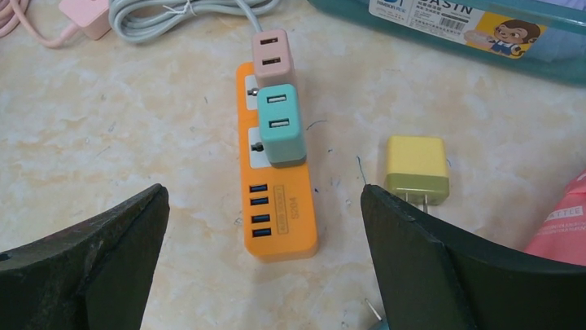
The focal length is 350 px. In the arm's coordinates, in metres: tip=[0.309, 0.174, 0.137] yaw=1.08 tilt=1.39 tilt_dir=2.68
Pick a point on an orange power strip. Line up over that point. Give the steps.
Orange power strip: at (280, 228)
Going straight down, the gripper lands at: (289, 244)
Offset right in the image ≈ -0.006 m
Offset up in the image ≈ 0.011 m
Image right, in the arm's axes = (cos(yaw), sin(yaw)) = (cos(1.08), sin(1.08)) = (0.471, 0.882)
Image up, in the arm's axes = (-sin(yaw), cos(yaw)) = (-0.882, 0.471)
Move = offset right * image right + offset up * image up = -0.006 * (0.471, 0.882) + 0.011 * (-0.882, 0.471) = (-0.013, 0.000) m
Goal = tip + move = (0.309, 0.174) + (-0.013, 0.000) = (0.296, 0.174) m
Length of the move = sqrt((-0.013)^2 + 0.000^2) = 0.013 m
Already lined up (within 0.02 m)? 0.013 < 0.02, so yes
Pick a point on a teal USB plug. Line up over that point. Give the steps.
Teal USB plug: at (282, 136)
Going straight down, the gripper lands at: (289, 244)
Offset right in the image ≈ 0.003 m
Offset up in the image ≈ 0.052 m
Image right, in the arm's axes = (cos(yaw), sin(yaw)) = (cos(1.08), sin(1.08)) = (0.471, 0.882)
Image up, in the arm's axes = (-sin(yaw), cos(yaw)) = (-0.882, 0.471)
Move = offset right * image right + offset up * image up = 0.003 * (0.471, 0.882) + 0.052 * (-0.882, 0.471) = (-0.044, 0.027) m
Goal = tip + move = (0.309, 0.174) + (-0.044, 0.027) = (0.265, 0.201) m
Length of the move = sqrt((-0.044)^2 + 0.027^2) = 0.052 m
Already lined up (within 0.02 m)? 0.052 >= 0.02, so no
